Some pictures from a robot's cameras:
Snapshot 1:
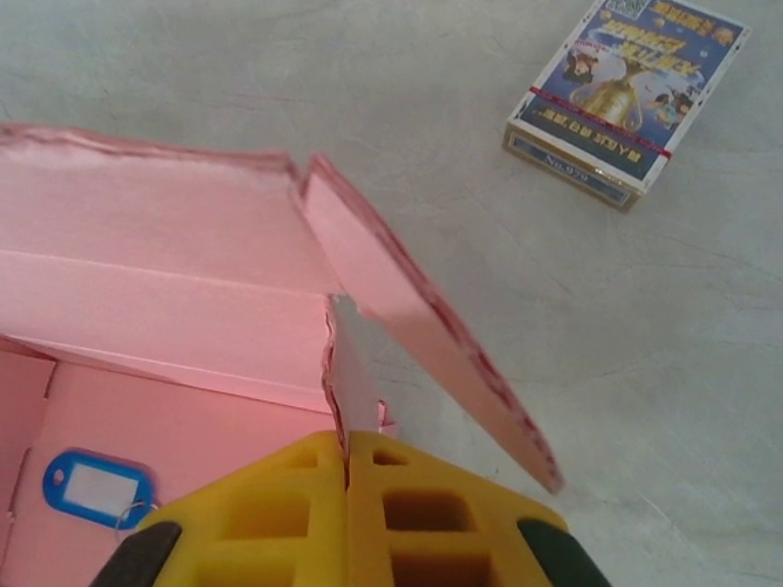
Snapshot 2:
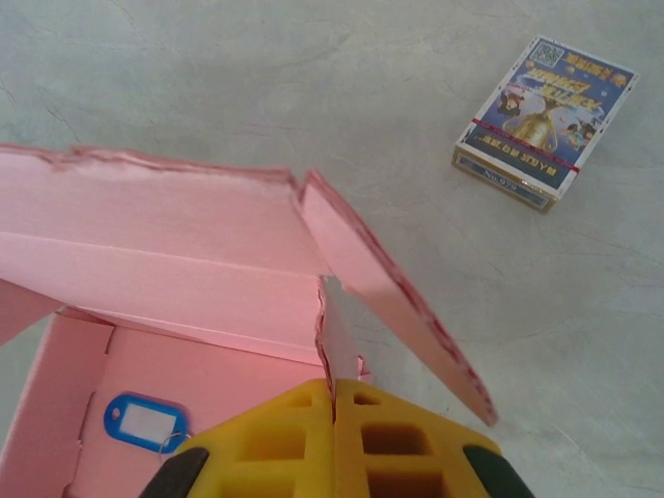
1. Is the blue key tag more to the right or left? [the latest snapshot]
left
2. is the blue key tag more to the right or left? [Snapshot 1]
left
